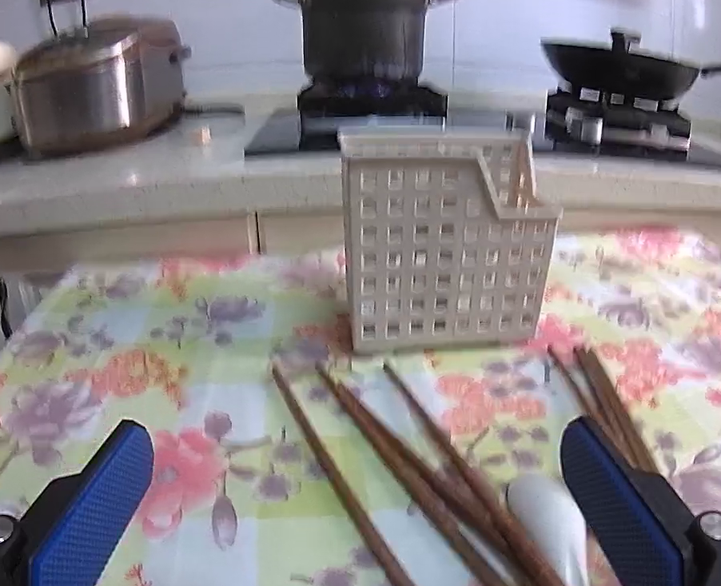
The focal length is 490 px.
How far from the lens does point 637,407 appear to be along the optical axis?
0.295m

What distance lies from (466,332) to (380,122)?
1.352 feet

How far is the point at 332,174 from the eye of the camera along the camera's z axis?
18.51 inches

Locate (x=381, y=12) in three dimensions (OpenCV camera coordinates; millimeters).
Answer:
(30, -389, 606)

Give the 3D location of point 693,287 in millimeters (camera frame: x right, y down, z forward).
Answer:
(366, -5, 454)

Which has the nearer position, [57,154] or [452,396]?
[452,396]

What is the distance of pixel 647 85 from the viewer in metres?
0.653

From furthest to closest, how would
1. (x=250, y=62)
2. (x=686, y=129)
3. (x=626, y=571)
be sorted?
(x=250, y=62) → (x=686, y=129) → (x=626, y=571)

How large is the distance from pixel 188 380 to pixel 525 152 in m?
0.306

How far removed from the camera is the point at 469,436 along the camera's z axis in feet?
0.924

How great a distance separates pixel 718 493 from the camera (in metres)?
0.217

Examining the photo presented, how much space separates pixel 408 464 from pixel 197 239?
0.352 m

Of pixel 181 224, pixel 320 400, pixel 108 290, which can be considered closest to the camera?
pixel 320 400

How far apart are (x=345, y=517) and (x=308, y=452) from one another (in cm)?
5.2

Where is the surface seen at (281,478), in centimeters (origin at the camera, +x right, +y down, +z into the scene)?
(-4.3, 10.1, 25.4)

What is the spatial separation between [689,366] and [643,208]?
0.863 feet

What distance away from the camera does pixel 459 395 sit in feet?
1.041

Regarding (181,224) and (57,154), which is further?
(57,154)

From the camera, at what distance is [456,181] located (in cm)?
30.0

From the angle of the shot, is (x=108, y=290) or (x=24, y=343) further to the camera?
(x=108, y=290)

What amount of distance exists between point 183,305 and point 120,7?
2.773 feet

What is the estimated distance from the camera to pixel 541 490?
0.221 m

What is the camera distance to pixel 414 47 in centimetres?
66.5
